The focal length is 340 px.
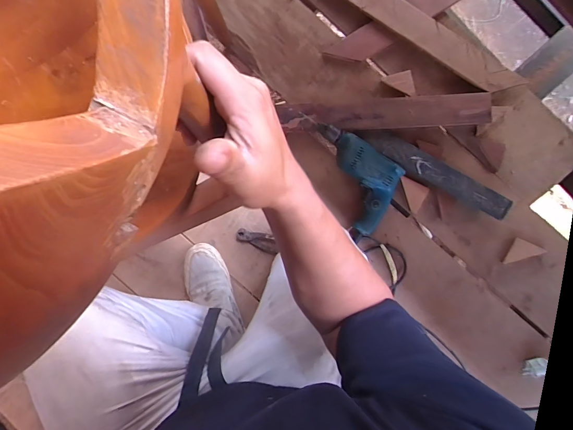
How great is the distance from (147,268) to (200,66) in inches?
28.18

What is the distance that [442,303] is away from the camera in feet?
2.428

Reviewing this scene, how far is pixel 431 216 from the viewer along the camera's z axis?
74.1 cm

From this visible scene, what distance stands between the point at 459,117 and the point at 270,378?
2.221 feet

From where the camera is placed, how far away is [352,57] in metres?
0.772

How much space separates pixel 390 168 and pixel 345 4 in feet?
1.294

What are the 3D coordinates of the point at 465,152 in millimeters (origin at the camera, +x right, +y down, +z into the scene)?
(385, -135, 719)

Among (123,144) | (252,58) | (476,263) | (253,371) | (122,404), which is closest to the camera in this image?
(123,144)

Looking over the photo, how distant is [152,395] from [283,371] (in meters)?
0.180

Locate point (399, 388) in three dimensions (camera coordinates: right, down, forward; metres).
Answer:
(0.089, 0.136, 0.263)

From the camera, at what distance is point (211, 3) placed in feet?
2.085

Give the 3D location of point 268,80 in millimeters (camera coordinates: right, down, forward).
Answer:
(-44, -324, 806)

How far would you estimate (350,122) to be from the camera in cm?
76.6

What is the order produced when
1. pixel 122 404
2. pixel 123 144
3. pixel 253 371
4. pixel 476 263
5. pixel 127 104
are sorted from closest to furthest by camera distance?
pixel 123 144
pixel 127 104
pixel 122 404
pixel 253 371
pixel 476 263

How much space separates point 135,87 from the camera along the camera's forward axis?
0.540ft

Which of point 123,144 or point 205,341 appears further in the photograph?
point 205,341

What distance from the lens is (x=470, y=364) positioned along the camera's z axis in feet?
2.431

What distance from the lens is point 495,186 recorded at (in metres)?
0.705

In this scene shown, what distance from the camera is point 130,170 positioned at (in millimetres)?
149

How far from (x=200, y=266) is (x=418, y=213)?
1.671 feet

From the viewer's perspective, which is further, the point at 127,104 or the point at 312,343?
the point at 312,343

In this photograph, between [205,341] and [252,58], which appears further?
[252,58]

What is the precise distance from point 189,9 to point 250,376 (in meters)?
0.816
